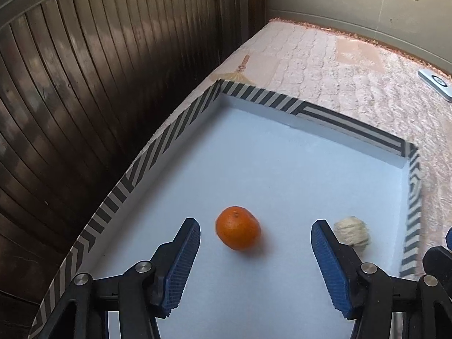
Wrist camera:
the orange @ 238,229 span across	3.0 centimetres.
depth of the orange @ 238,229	14.0 centimetres.
